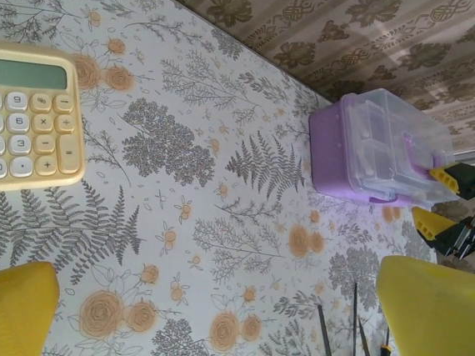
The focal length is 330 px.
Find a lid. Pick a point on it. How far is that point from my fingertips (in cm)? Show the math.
Where the fingertips would meet: at (217, 275), depth ~ 9.4 cm
Lid: at (394, 142), depth ~ 46.8 cm
Ahead = object depth - fingertip depth = 46.8 - 9.4 = 37.4 cm
Right of the fingertips ~ 26.5 cm
Down from the fingertips ~ -5.4 cm
Straight-line distance = sqrt(ahead**2 + right**2 + down**2) = sqrt(37.4**2 + 26.5**2 + (-5.4)**2) = 46.2 cm
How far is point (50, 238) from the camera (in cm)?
28.5
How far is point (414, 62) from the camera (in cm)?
51.5
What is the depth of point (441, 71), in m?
0.528
